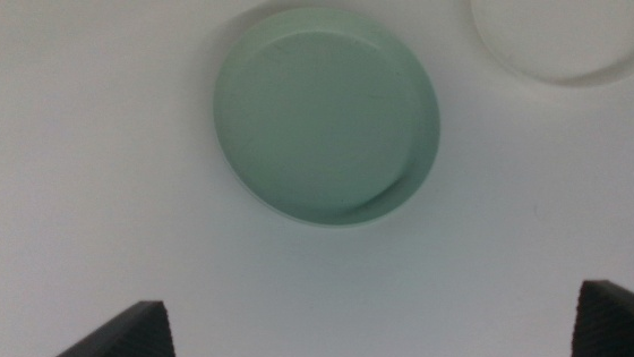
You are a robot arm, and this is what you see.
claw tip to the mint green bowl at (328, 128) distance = 32.9 centimetres.
